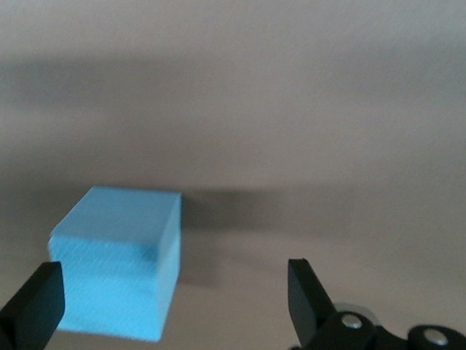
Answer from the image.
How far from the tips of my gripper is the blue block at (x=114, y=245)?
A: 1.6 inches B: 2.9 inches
A

